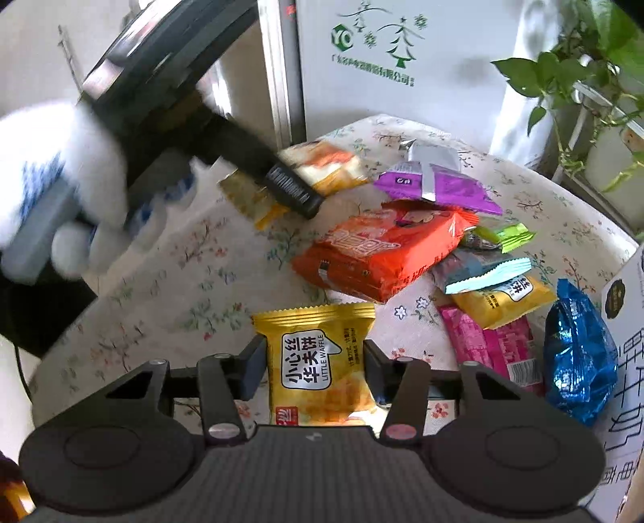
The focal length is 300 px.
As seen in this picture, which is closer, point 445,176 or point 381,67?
point 445,176

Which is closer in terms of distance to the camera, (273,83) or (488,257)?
(488,257)

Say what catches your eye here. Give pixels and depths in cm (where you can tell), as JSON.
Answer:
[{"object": "croissant packet", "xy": [322, 165], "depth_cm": 22.7}, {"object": "pink packet", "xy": [487, 345], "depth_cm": 16.5}, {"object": "blue foil bag", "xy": [580, 350]}, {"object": "yellow waffle packet", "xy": [317, 362], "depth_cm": 13.0}, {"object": "purple bag", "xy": [438, 186], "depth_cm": 19.4}, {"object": "orange bag", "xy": [382, 250], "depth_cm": 16.8}]

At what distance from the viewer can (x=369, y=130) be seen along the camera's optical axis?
0.37m

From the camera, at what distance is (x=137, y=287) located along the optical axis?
22.4 cm

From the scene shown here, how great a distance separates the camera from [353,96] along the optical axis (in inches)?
20.29

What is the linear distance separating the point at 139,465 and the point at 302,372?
0.09 m

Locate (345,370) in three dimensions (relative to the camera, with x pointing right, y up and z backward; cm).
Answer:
(1.4, -4.2, -12.8)

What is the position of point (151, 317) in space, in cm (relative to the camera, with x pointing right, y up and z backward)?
(-12.6, -3.3, -20.6)

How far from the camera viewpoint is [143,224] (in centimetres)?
14.9

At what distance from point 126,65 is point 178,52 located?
0.88 inches

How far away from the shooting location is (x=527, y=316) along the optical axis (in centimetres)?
18.9

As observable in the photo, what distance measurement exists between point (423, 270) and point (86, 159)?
18.3 centimetres

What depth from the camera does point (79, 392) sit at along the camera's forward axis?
0.17m

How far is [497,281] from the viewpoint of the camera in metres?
0.16

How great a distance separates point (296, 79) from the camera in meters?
0.66

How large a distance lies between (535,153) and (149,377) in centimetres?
64.8

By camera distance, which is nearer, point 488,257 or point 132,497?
point 132,497
